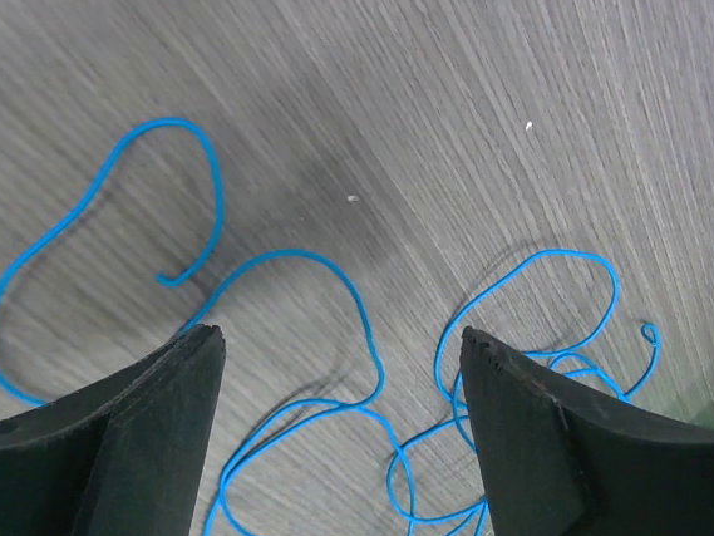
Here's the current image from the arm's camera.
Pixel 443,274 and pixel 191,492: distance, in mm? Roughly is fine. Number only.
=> 114
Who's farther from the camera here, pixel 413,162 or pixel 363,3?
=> pixel 413,162
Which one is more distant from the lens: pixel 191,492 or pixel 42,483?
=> pixel 191,492
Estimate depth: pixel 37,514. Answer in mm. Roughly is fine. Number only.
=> 60
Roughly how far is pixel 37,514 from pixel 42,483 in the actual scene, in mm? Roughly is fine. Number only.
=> 4
